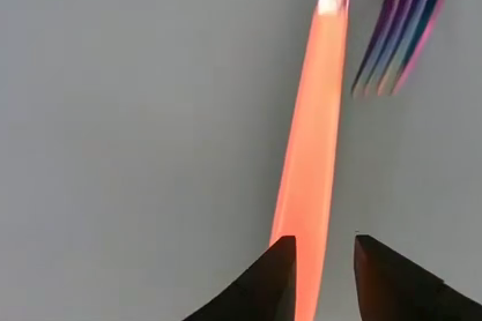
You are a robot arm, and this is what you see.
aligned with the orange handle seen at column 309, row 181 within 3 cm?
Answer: Yes.
